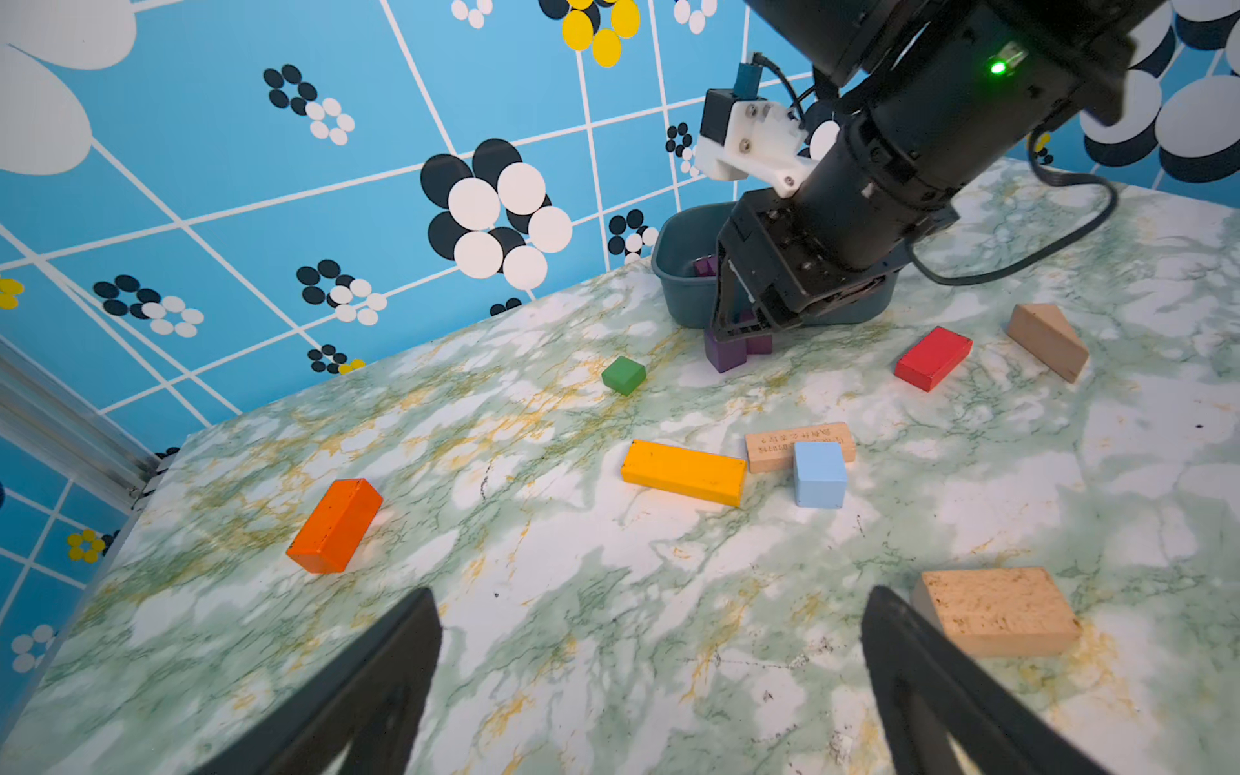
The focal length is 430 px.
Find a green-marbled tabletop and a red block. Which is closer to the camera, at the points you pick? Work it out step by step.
Green-marbled tabletop: pixel (604, 637), depth ≈ 26.3 cm
Red block: pixel (932, 358), depth ≈ 35.5 cm
Comparison: 26.3 < 35.5
Closer to the camera: green-marbled tabletop
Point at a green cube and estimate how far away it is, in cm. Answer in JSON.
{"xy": [624, 374], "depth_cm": 41.0}
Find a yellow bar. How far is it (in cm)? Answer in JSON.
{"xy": [682, 471], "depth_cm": 32.1}
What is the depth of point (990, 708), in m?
0.06
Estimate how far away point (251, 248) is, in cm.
43.6
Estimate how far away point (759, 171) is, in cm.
26.2
